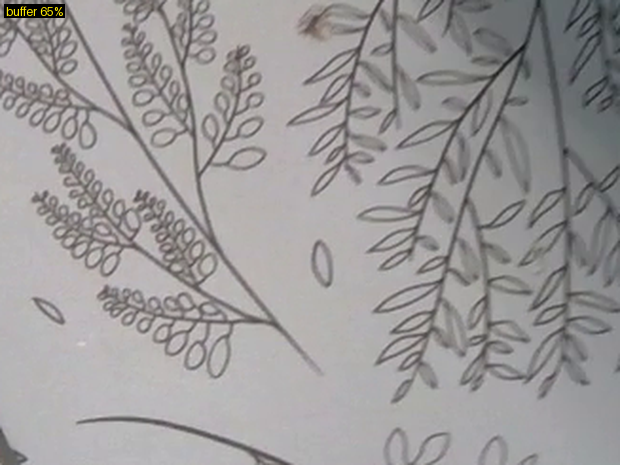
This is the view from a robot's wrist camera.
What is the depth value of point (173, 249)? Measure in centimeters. 11.0
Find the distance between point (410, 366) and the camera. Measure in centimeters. 10.4
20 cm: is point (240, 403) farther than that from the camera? Nope.
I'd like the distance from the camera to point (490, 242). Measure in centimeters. 10.5
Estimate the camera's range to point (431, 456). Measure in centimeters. 10.3
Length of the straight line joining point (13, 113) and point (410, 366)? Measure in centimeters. 6.4
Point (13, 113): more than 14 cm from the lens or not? Nope.
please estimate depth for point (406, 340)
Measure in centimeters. 10.5
